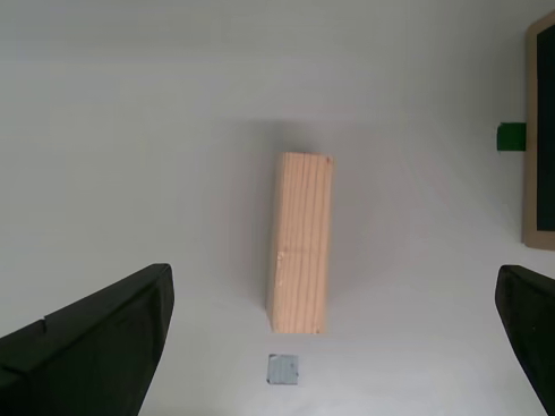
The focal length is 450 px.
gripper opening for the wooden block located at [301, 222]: 3.9 centimeters
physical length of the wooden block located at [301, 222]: 12.1 centimeters
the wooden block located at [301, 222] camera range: 30.3 centimeters
